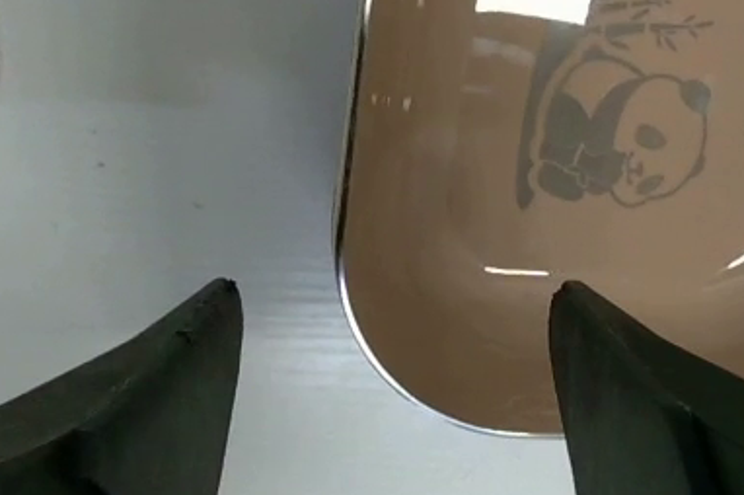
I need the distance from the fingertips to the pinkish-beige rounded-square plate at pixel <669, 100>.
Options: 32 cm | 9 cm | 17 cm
9 cm
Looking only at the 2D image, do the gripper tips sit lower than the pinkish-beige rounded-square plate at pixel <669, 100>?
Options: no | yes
yes
